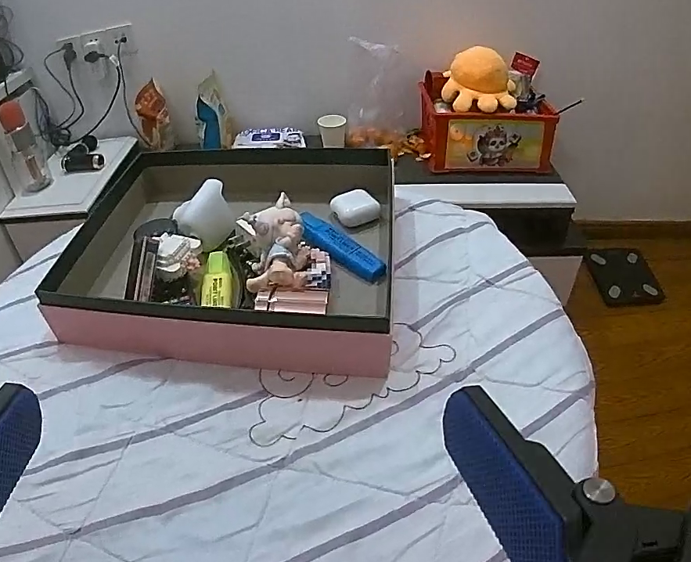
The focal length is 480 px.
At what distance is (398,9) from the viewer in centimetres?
109.2

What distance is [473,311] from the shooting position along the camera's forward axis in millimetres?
388

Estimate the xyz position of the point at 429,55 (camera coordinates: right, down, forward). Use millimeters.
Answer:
(245, -583, 1174)

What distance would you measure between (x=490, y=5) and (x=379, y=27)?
31.1cm

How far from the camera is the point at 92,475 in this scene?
0.278 metres

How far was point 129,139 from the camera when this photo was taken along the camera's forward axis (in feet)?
4.227

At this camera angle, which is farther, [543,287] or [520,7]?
[520,7]

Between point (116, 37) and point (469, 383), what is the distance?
1267 mm

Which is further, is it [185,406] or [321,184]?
[321,184]

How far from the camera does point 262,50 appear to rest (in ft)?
3.795

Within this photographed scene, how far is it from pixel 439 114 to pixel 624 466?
3.114 feet

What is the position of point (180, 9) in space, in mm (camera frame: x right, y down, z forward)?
(-403, -715, 1066)

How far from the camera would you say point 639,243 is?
1.554 metres

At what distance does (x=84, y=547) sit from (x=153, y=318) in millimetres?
172

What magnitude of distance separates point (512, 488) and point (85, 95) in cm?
148.0

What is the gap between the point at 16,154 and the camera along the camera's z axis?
102.2cm

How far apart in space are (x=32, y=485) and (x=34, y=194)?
1.099 meters

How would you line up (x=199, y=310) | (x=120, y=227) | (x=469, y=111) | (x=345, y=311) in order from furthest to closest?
(x=469, y=111) → (x=120, y=227) → (x=345, y=311) → (x=199, y=310)

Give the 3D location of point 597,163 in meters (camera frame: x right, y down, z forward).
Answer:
(0.839, -0.357, 1.389)

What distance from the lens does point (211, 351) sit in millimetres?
346

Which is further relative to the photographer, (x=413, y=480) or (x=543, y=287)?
(x=543, y=287)

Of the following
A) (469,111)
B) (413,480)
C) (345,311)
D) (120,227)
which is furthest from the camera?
(469,111)

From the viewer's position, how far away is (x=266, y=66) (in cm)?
118.9
